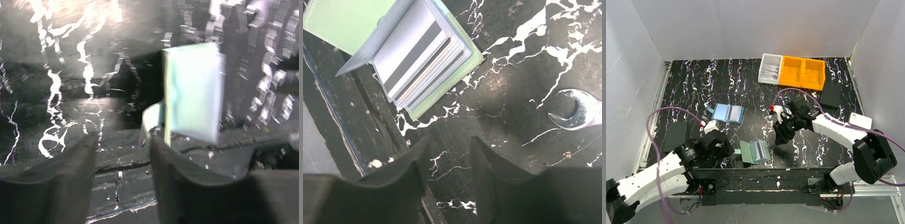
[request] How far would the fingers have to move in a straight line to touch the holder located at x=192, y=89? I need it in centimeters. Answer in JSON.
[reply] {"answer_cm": 12.2}
